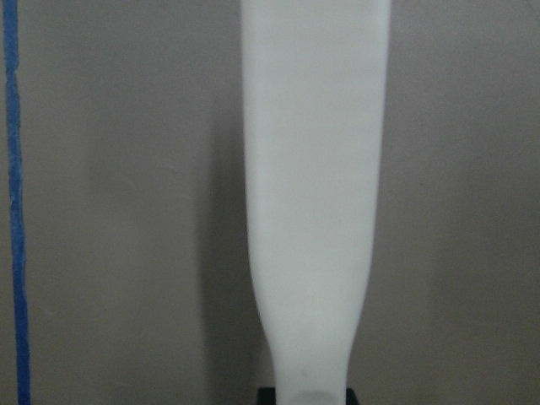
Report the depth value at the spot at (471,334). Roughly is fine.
Estimated at 27 centimetres.

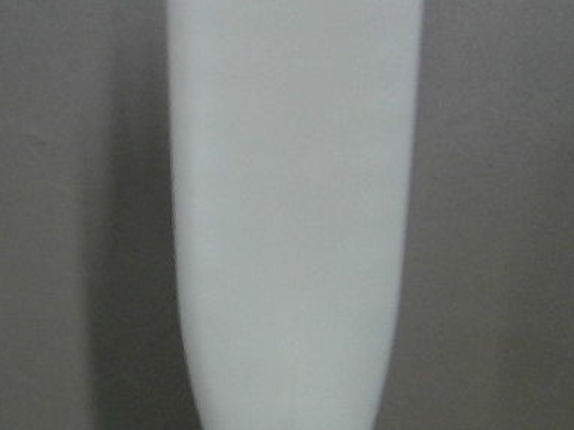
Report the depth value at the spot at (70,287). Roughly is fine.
Estimated at 26 centimetres.

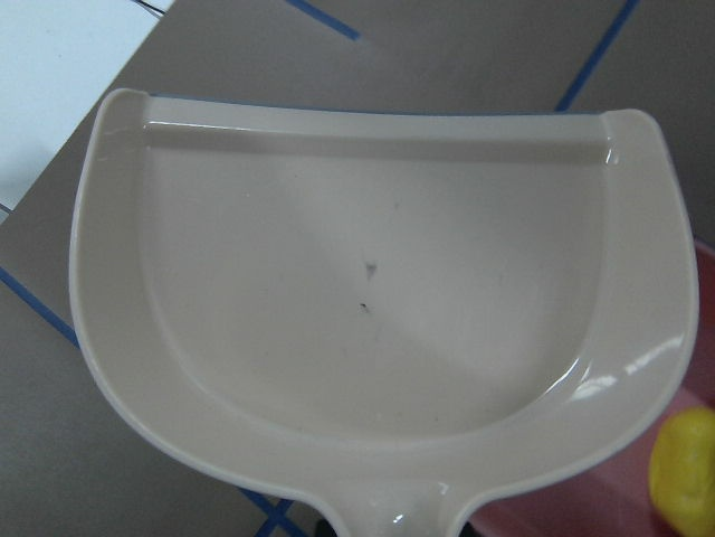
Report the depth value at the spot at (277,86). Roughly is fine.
Estimated at 50 centimetres.

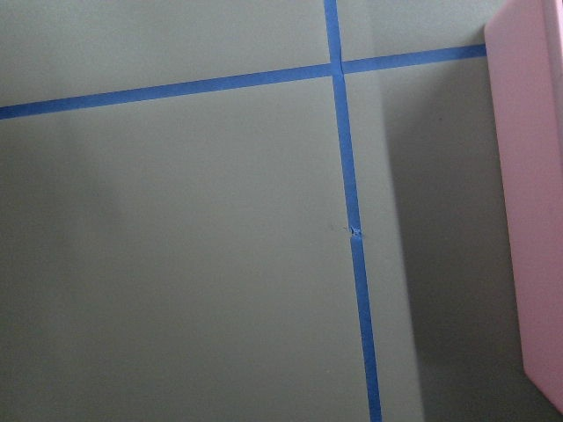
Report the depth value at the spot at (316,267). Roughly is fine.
Estimated at 34 centimetres.

